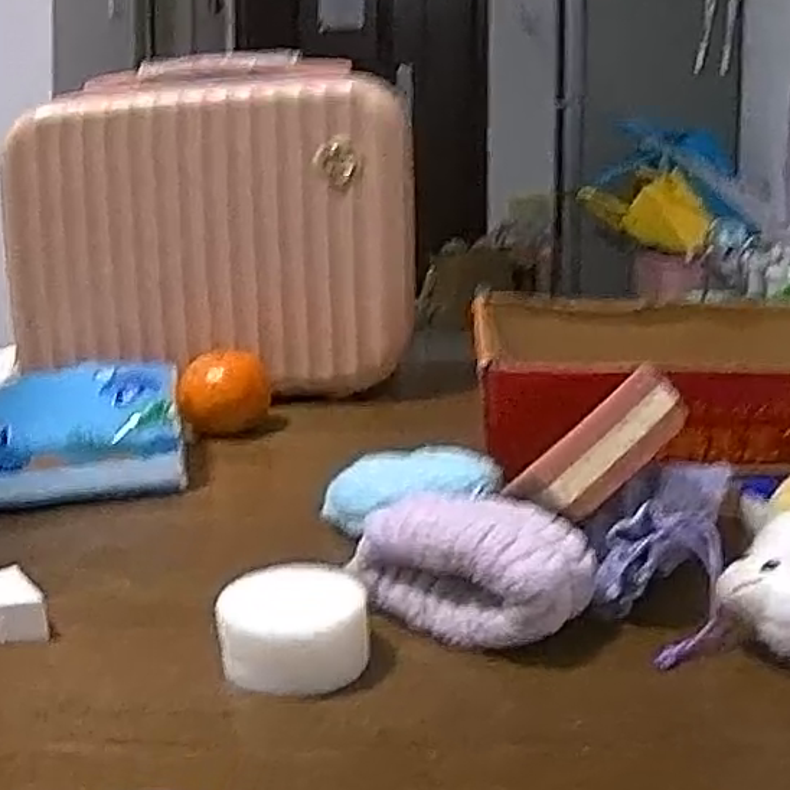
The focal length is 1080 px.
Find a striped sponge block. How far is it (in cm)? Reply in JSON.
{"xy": [596, 440], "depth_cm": 46.1}
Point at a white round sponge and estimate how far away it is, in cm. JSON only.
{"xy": [293, 627], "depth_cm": 39.9}
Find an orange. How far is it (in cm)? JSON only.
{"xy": [224, 389], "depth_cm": 69.0}
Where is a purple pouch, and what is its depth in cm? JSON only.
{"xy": [653, 541], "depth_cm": 44.8}
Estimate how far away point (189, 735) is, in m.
0.381
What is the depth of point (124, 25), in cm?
308.6
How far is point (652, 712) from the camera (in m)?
0.401
